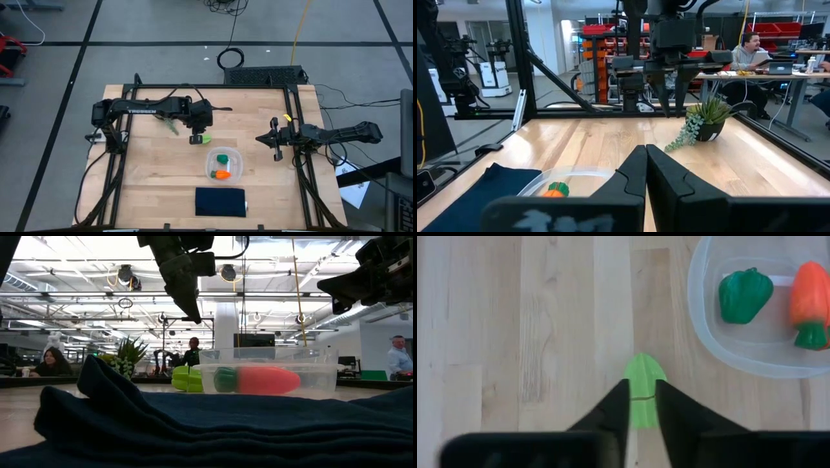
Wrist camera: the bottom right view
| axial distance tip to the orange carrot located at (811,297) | 12.0 centimetres |
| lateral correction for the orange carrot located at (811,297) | right by 17.7 centimetres |
